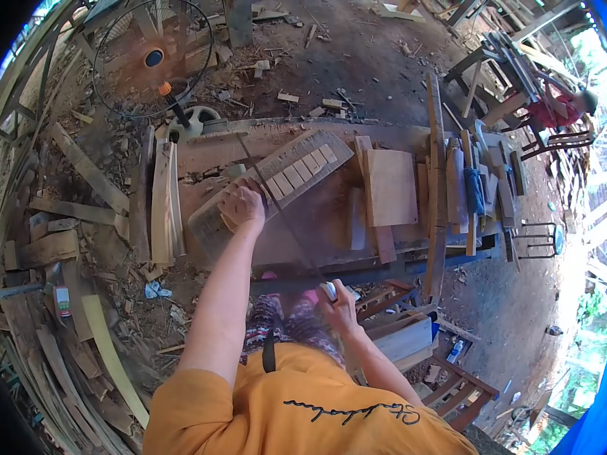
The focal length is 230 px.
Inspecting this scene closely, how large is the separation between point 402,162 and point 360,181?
5.36 inches

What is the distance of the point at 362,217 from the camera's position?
0.62 meters

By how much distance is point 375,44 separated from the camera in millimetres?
1475

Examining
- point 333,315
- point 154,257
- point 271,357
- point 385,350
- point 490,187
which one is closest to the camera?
point 271,357

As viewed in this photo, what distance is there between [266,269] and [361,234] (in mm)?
746

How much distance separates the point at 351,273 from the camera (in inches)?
26.08

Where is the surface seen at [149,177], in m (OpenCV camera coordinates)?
(-0.437, -0.138, 0.543)

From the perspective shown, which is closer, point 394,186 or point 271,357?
point 271,357

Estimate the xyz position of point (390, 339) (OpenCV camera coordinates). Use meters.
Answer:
(0.315, 0.418, 0.755)

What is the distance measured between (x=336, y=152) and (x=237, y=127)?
306 millimetres

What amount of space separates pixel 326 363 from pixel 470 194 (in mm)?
614

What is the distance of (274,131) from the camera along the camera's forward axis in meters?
0.64

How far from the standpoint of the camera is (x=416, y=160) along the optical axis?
2.249ft

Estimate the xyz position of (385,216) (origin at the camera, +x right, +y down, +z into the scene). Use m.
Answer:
(0.217, -0.029, 0.597)

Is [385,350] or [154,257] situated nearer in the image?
[154,257]

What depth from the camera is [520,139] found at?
65.54 inches

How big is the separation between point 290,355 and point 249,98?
1411 mm

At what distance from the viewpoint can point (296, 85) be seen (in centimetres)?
135.1

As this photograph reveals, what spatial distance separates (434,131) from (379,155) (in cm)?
25.1

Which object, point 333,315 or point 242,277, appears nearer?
point 242,277

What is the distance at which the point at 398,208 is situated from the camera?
0.60 metres

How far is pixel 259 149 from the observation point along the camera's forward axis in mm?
619

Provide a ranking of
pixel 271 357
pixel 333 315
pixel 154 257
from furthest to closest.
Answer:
pixel 154 257 → pixel 333 315 → pixel 271 357
